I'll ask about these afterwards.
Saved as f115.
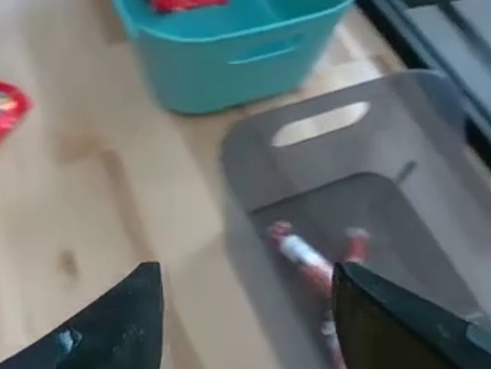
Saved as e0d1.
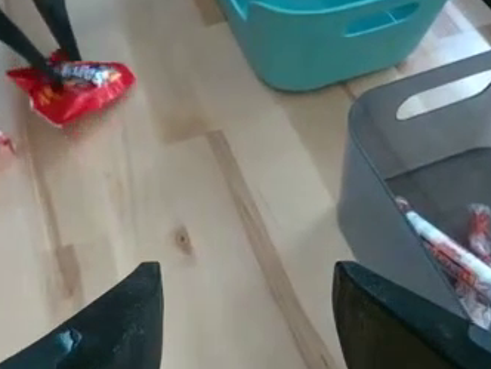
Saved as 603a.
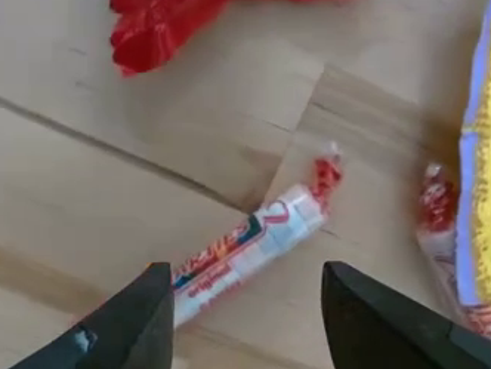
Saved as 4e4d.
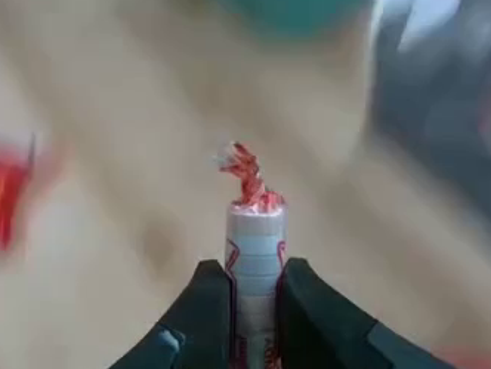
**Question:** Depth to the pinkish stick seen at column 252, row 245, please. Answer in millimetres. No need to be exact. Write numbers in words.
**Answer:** ninety-six millimetres

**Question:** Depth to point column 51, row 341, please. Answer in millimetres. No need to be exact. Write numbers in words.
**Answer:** two hundred sixty-five millimetres

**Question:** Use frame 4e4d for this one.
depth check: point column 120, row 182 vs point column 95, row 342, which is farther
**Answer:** point column 120, row 182

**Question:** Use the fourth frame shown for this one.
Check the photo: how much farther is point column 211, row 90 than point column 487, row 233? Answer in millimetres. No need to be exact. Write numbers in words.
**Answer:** sixty-four millimetres

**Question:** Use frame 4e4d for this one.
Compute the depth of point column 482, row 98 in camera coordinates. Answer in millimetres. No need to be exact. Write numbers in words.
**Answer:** three hundred forty millimetres

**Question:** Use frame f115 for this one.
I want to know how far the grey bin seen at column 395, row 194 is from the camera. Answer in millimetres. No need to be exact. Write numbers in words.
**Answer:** three hundred fifteen millimetres

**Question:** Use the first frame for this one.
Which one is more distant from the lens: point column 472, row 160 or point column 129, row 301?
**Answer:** point column 472, row 160

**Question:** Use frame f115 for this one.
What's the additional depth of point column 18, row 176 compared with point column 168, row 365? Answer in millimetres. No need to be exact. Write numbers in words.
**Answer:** forty-nine millimetres

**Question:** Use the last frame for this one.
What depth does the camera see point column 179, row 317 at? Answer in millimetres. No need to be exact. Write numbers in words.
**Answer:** seventy-five millimetres

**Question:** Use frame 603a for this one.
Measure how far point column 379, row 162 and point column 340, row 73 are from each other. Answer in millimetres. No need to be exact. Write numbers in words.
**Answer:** twenty-five millimetres

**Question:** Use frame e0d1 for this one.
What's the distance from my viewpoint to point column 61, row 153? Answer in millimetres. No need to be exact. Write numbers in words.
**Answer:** three hundred seven millimetres

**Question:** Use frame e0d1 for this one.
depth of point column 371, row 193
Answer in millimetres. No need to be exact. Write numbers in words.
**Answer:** two hundred twenty millimetres

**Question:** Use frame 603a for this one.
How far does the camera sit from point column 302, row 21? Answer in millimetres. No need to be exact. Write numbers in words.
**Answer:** one hundred twenty-four millimetres

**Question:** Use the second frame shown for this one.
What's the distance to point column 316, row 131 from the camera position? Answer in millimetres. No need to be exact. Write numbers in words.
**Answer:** three hundred eighteen millimetres

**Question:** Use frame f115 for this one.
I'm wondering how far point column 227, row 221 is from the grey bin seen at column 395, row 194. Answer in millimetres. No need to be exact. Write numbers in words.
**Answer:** one hundred ten millimetres

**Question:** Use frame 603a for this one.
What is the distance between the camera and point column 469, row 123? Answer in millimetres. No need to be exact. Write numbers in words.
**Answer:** one hundred nineteen millimetres

